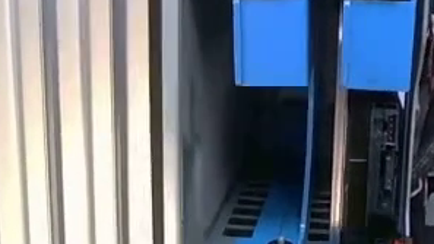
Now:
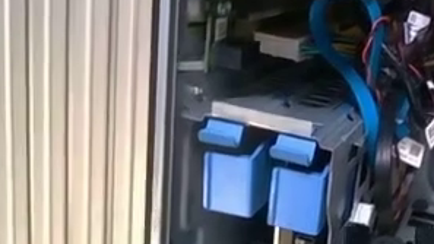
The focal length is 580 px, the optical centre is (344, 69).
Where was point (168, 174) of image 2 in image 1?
[180, 36]
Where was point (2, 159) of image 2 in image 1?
out of view
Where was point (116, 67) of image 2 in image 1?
out of view
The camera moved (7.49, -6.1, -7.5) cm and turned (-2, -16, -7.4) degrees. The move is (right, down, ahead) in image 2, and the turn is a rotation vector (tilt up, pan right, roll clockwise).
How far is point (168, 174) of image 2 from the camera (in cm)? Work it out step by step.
Same point in image 1: (180, 36)
Lens distortion: small
Corrected for the turn = (180, 36) rotated by (2, 16, 7.4) degrees = (352, 7)
Parallax in x = 352 - 168 = 184 px
Pixels from centre = 352 - 344 = 8 px
Depth = (focal length * move right - pixels from centre * move ahead) / parallax = (580 * 7.49 - 8 * (-7.5)) / 184 = (4344.2 - (-60)) / 184 = 4404.2 / 184 = 23.9 cm
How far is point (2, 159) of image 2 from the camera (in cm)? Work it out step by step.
Same point in image 1: out of view, so can't triangulate
Depth: about 48.5 cm
